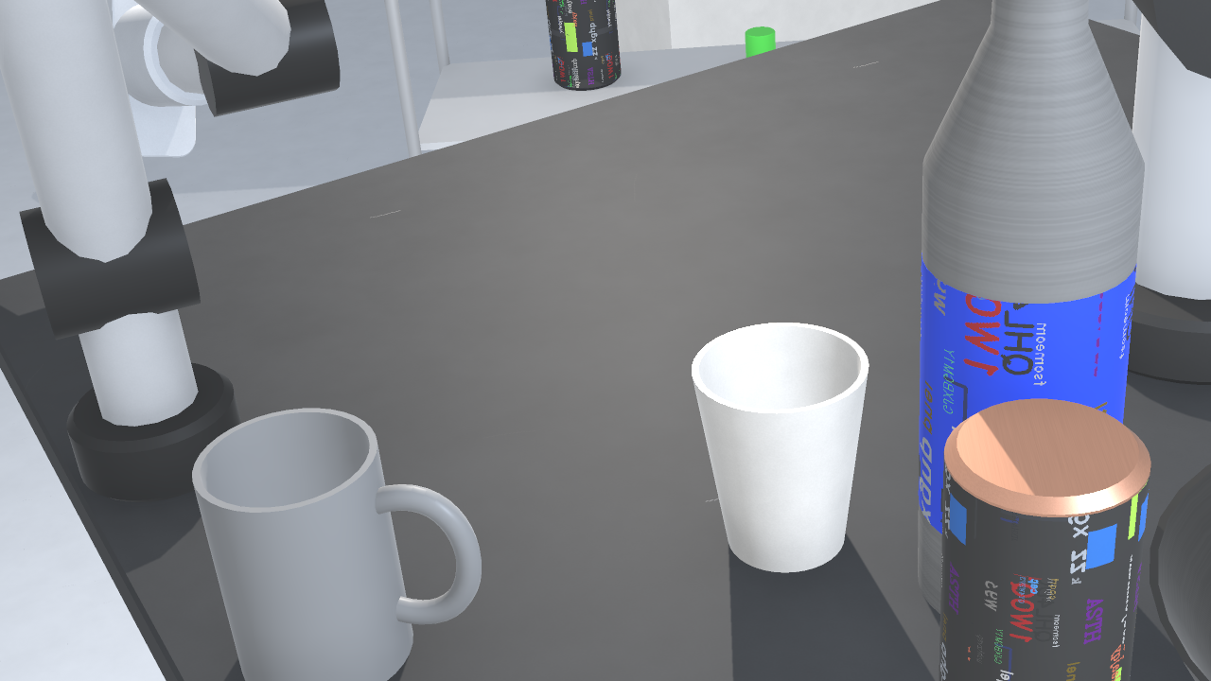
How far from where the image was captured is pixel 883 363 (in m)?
0.81

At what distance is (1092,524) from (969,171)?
12.6 cm

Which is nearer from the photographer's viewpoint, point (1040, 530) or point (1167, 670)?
point (1040, 530)

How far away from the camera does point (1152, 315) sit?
30.13 inches

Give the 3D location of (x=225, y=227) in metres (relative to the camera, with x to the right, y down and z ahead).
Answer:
(-0.244, -0.073, 1.030)

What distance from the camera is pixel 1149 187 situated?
0.77 metres

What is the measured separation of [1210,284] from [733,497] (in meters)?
0.28

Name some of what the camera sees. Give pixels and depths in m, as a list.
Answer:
- cup (785, 450): 0.635 m

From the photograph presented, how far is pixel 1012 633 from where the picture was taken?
52.9 cm

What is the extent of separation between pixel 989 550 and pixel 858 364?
15.1 centimetres

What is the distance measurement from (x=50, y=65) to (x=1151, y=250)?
50.9 centimetres

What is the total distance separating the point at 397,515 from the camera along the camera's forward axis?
0.74 metres

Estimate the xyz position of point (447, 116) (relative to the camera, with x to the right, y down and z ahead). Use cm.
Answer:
(-16.7, -23.8, 170.1)

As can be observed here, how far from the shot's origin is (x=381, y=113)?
2980 millimetres

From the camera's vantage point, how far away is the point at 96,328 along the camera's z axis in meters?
0.73

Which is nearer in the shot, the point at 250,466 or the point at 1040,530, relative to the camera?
the point at 1040,530

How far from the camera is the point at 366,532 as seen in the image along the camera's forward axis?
60.6 cm
